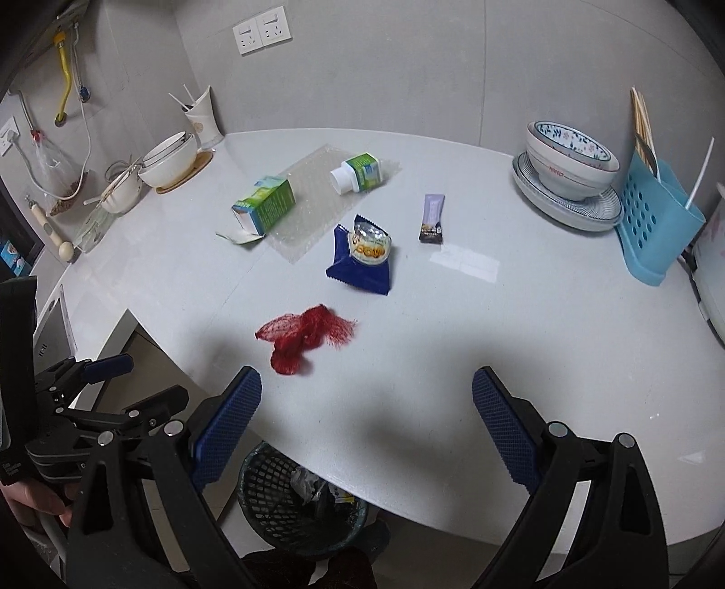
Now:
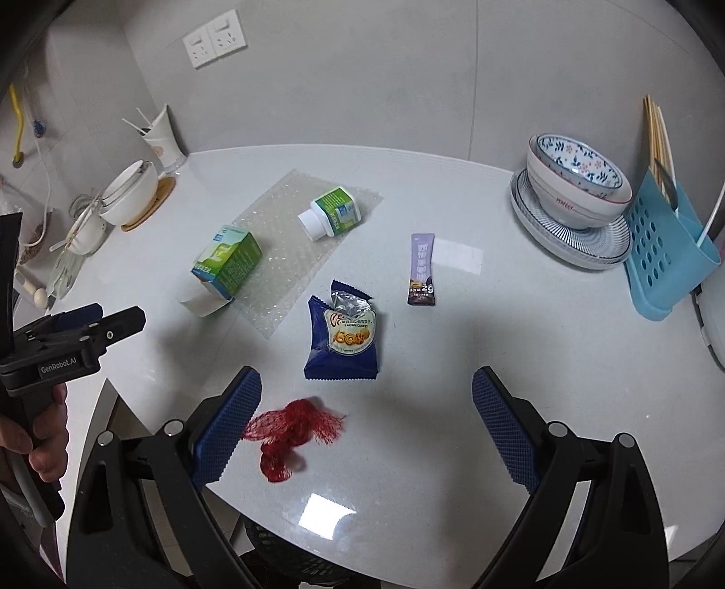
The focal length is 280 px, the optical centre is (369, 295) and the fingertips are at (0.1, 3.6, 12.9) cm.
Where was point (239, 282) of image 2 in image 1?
[273, 222]
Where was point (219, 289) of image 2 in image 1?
[255, 222]
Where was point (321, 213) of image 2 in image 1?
[350, 170]
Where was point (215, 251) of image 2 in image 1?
[256, 192]
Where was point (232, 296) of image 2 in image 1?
[265, 232]
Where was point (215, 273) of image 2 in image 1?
[254, 207]
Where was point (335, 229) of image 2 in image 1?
[360, 184]
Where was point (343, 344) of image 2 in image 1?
[362, 254]
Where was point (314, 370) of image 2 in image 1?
[335, 271]
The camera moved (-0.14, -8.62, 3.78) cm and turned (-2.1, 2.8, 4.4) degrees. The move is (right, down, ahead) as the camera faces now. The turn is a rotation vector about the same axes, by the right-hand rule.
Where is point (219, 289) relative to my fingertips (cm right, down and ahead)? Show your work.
Match in image 1: (255, 222)
Lens distortion: too large to triangulate
Depth by eye ≈ 27.9 cm
Right of the camera ≈ -16.7 cm
Down from the camera ≈ -0.6 cm
From the fingertips = (right, down, depth) - fingertips = (-16.7, -0.6, 27.9) - (0.1, 3.6, 12.9) = (-16.8, -4.2, 15.0) cm
Between the fingers? no
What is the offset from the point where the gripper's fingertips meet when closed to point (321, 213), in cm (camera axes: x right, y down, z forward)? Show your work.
Match in image 1: (350, 170)
Lens distortion: too large to triangulate
Depth by eye ≈ 30.3 cm
Right of the camera ≈ -5.4 cm
Down from the camera ≈ -9.2 cm
From the fingertips = (right, down, depth) - fingertips = (-5.4, -9.2, 30.3) - (0.1, 3.6, 12.9) = (-5.5, -12.8, 17.4) cm
Between the fingers? no
